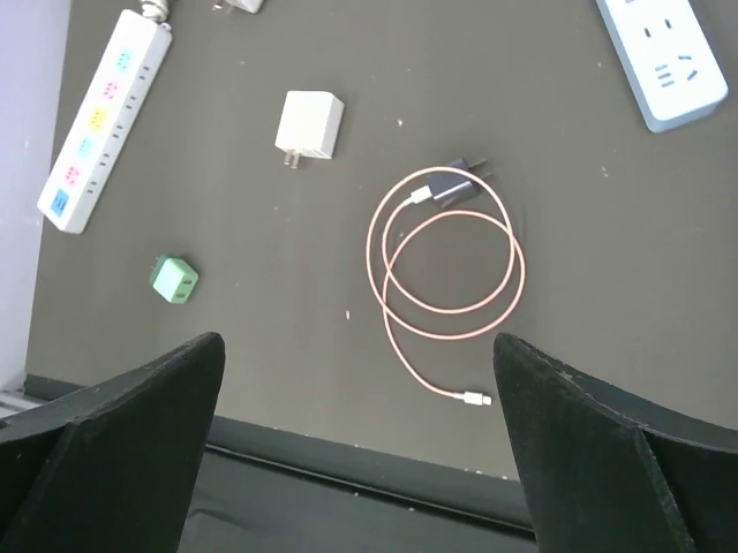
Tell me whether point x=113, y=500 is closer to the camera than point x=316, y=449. yep
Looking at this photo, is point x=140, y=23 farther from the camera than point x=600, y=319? yep
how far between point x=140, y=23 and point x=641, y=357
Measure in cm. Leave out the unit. 67.2
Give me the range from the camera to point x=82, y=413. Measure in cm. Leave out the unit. 8.1
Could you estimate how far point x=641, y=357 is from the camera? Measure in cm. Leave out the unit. 31.6
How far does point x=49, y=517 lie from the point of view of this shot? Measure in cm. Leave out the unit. 6.7
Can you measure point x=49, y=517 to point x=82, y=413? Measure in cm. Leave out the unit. 1.9
